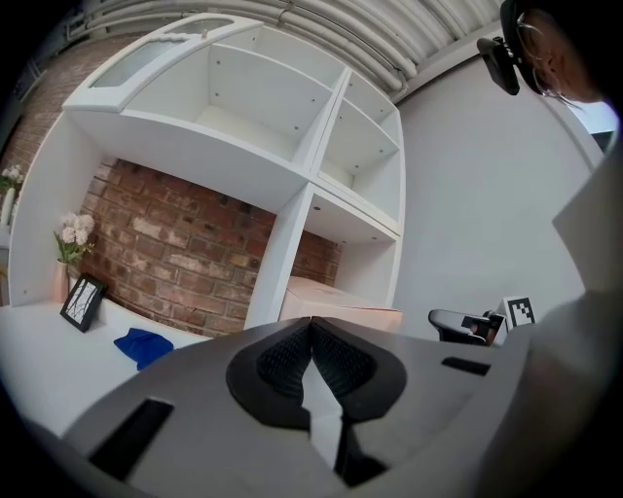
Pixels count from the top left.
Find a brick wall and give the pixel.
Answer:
(186, 243)
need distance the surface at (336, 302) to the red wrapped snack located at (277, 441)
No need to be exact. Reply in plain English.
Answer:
This image doesn't seem to have a red wrapped snack in it.
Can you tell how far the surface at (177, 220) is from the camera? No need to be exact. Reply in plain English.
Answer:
Approximately 37 centimetres.
